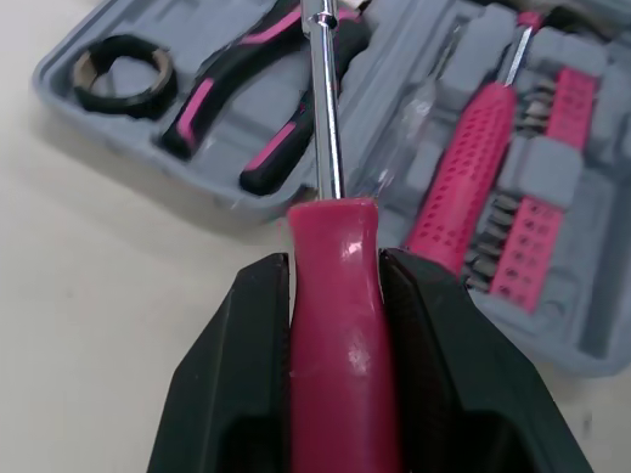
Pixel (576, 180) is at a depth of 19.3cm.
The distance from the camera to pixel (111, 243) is 18.2cm.
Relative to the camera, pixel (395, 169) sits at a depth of 19.9cm.
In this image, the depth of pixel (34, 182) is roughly 19.0cm.
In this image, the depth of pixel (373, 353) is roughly 7.8cm.
